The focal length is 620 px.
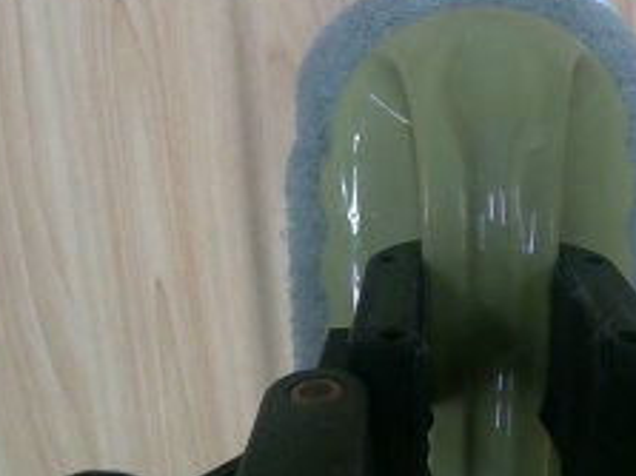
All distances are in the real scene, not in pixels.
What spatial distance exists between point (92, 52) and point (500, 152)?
0.603ft

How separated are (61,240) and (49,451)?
0.096 m

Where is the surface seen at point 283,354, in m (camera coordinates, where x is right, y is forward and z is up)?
(-0.011, 0.214, -0.040)

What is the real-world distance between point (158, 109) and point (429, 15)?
5.48 inches

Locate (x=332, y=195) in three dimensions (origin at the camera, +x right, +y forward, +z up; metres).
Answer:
(0.003, 0.118, 0.008)

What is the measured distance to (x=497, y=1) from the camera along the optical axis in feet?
0.373

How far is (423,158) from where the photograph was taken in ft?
0.317

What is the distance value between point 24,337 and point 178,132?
122 mm

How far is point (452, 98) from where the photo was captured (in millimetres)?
96

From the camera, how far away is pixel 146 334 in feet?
0.802

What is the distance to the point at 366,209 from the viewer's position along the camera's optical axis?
11.4 centimetres

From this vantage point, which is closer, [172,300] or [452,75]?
[452,75]

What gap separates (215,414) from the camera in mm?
234

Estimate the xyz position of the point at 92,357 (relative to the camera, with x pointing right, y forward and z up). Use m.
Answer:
(-0.087, 0.261, -0.048)

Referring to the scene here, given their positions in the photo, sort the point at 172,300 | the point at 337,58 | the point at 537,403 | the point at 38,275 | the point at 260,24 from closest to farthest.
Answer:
1. the point at 537,403
2. the point at 337,58
3. the point at 260,24
4. the point at 172,300
5. the point at 38,275

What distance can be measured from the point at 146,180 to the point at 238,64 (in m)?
0.056

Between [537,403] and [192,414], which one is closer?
[537,403]

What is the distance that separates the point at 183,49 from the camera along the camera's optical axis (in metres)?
0.216

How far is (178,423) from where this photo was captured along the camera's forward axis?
0.244 metres

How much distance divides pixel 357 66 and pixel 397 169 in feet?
0.066

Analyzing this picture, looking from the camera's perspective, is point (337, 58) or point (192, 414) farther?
point (192, 414)

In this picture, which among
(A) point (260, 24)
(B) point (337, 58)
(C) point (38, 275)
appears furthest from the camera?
(C) point (38, 275)

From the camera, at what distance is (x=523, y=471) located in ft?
0.303
